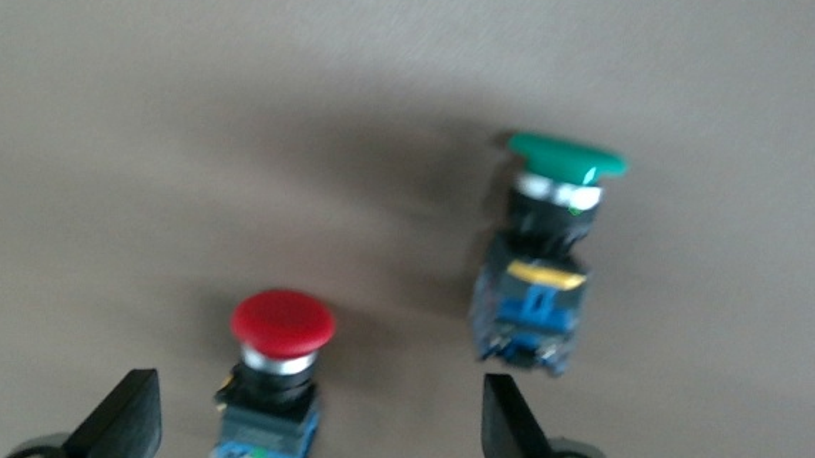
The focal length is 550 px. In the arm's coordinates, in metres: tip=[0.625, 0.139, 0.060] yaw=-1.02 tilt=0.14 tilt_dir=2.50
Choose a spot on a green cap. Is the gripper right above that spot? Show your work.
Green cap: at (553, 159)
Where the gripper would land: (355, 304)
Error right in the image ≈ 0.070 m
Error up in the image ≈ 0.065 m
Image right, in the arm's axes = (cos(yaw), sin(yaw)) = (cos(-1.02), sin(-1.02)) = (0.523, -0.852)
Image up, in the arm's axes = (-sin(yaw), cos(yaw)) = (0.852, 0.523)
Move = error right · image right + error up · image up = 0.070 · (0.523, -0.852) + 0.065 · (0.852, 0.523) = (0.092, -0.026) m
Goal = tip + move = (0.625, 0.139) + (0.092, -0.026) = (0.717, 0.113) m
Length of the move = √(0.092² + (-0.026)²) = 0.096 m
Lined up (within 0.02 m)? 0.096 ≥ 0.02, so no
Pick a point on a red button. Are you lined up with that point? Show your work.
Red button: at (284, 323)
Where the gripper would land: (355, 304)
Error right in the image ≈ -0.024 m
Error up in the image ≈ 0.001 m
Image right, in the arm's axes = (cos(yaw), sin(yaw)) = (cos(-1.02), sin(-1.02)) = (0.523, -0.852)
Image up, in the arm's axes = (-sin(yaw), cos(yaw)) = (0.852, 0.523)
Move = error right · image right + error up · image up = -0.024 · (0.523, -0.852) + 0.001 · (0.852, 0.523) = (-0.012, 0.021) m
Goal = tip + move = (0.625, 0.139) + (-0.012, 0.021) = (0.613, 0.160) m
Length of the move = √((-0.012)² + 0.021²) = 0.024 m
Lined up (within 0.02 m)? 0.024 ≥ 0.02, so no
